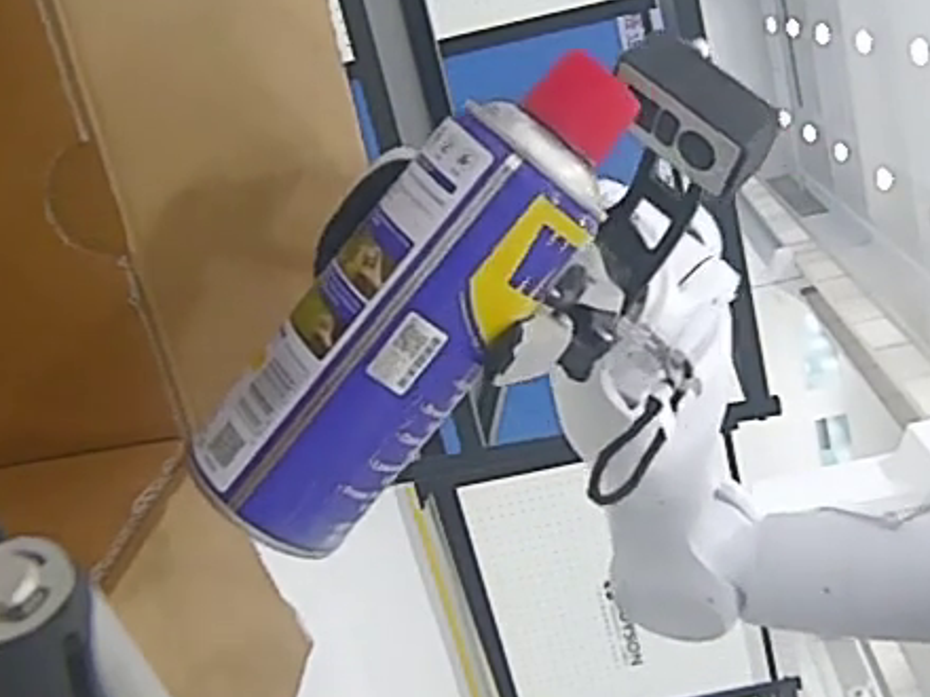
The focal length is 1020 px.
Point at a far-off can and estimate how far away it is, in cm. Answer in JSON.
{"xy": [487, 212], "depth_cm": 32.3}
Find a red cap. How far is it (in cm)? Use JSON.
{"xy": [580, 96], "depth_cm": 34.2}
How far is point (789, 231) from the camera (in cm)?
761.8
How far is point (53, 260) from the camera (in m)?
0.419
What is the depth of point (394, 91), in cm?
109.7
